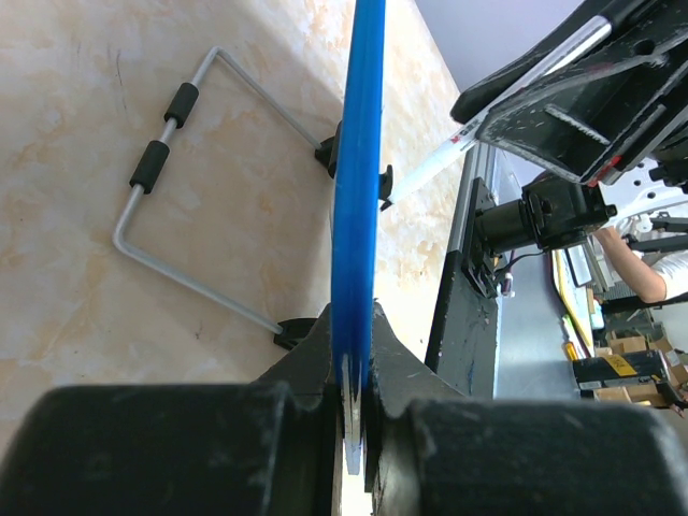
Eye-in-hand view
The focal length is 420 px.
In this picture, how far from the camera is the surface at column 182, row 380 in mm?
193 mm
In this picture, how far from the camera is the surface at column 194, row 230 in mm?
219 mm
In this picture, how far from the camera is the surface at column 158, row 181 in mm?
209 mm
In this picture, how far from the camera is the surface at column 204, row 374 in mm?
203 mm
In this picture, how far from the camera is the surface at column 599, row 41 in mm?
188 mm
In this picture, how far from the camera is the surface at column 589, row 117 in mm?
206 mm
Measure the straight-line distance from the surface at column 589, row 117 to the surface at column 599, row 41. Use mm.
34 mm
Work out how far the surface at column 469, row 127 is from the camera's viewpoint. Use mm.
186 mm
